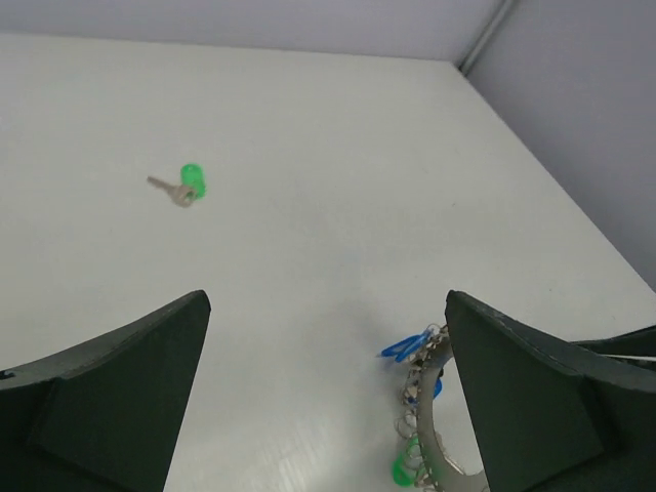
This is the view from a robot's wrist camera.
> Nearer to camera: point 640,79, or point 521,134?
point 640,79
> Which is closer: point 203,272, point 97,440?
point 97,440
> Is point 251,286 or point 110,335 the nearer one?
point 110,335
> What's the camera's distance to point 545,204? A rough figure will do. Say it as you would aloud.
sixty-seven centimetres
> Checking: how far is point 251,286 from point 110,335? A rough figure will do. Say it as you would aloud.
twenty-nine centimetres
